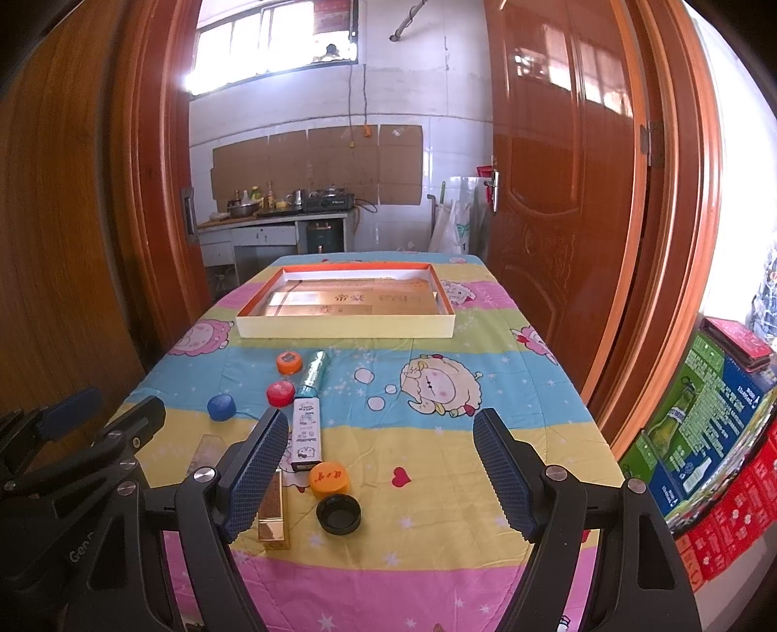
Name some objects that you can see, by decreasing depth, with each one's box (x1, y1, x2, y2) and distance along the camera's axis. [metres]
black gas stove: [304, 187, 355, 213], 1.731 m
white plastic bag: [429, 201, 471, 255], 1.596 m
shallow cardboard box: [236, 262, 455, 339], 0.381 m
orange bottle cap: [276, 351, 303, 375], 0.326 m
green tube: [296, 351, 330, 398], 0.300 m
red bottle cap: [266, 381, 295, 408], 0.280 m
blue bottle cap: [207, 394, 236, 422], 0.255 m
white small box: [291, 398, 322, 472], 0.224 m
orange bottle cap: [309, 461, 350, 499], 0.197 m
black bottle cap: [316, 494, 361, 536], 0.181 m

